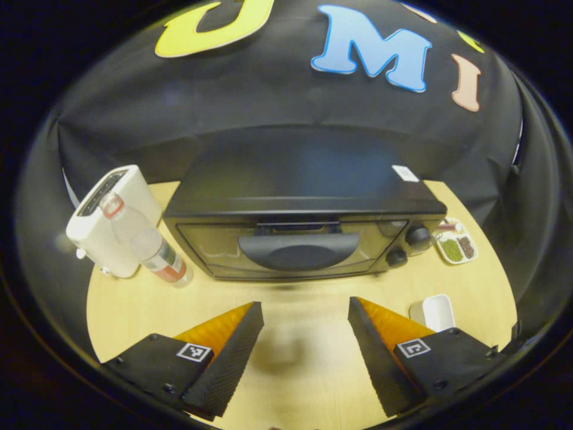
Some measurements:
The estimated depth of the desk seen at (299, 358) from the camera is 187 millimeters.
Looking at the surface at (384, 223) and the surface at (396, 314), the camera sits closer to the surface at (396, 314).
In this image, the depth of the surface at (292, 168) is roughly 197 millimeters.
